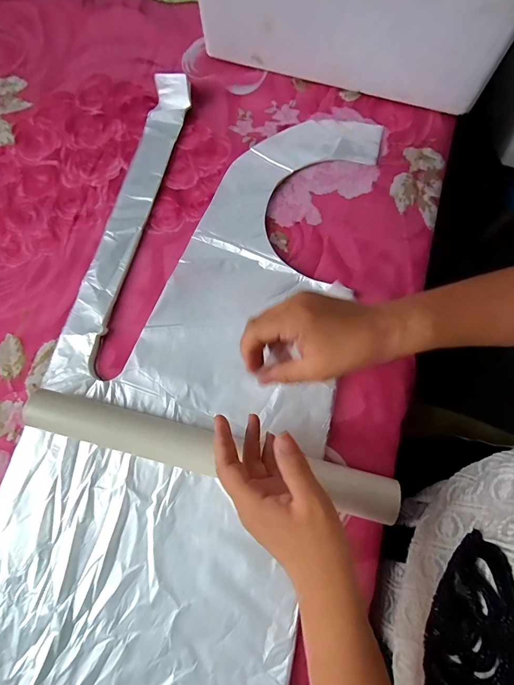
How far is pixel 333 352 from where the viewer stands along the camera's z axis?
0.875ft

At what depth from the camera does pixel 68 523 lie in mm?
355

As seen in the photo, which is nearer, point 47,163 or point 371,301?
point 371,301

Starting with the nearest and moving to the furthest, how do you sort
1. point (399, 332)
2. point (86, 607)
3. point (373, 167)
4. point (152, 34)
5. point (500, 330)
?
point (399, 332), point (500, 330), point (86, 607), point (373, 167), point (152, 34)

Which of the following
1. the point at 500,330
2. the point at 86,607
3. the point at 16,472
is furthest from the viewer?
the point at 16,472

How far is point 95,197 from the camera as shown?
468mm

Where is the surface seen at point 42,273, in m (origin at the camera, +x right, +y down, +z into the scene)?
(-0.261, -0.084, 0.439)

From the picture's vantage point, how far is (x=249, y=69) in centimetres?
50.3

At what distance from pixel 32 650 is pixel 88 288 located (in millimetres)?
355

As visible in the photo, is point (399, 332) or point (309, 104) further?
point (309, 104)

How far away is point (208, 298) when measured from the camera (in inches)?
16.26

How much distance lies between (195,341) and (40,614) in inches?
11.38

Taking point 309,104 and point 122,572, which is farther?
point 309,104

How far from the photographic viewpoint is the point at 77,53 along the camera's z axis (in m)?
0.534

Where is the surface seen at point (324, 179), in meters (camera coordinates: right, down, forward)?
(0.086, -0.210, 0.460)

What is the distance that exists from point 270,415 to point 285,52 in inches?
18.38

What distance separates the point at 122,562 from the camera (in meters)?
0.345

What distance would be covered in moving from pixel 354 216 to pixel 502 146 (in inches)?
12.81

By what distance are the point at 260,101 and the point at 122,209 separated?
0.245 metres

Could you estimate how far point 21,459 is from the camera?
0.378m

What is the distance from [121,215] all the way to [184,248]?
9.2 cm

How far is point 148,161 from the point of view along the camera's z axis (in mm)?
471

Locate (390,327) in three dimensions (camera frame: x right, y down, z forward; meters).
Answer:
(0.099, -0.011, 0.268)
